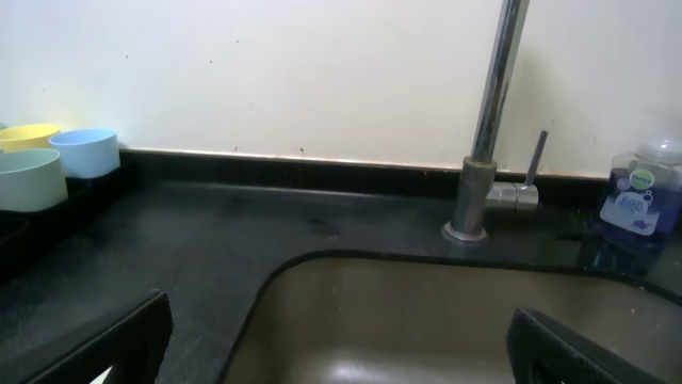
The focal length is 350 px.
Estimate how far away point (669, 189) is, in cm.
41.3
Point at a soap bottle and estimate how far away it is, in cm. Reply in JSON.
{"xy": [637, 208], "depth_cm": 43.4}
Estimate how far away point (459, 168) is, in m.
0.517
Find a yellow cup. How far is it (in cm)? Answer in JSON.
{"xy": [22, 137], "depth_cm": 49.7}
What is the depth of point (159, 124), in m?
0.524
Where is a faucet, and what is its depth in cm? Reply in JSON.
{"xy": [482, 193], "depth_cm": 40.6}
